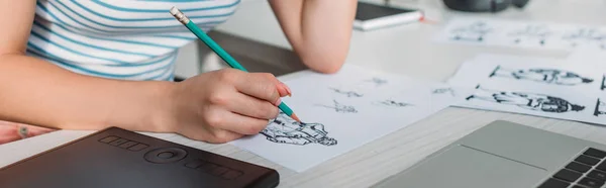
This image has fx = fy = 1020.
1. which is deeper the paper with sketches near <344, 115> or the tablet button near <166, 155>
The paper with sketches
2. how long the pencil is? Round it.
About 17 centimeters
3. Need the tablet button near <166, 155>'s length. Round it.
About 4 centimeters
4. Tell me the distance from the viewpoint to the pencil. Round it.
About 105 centimeters
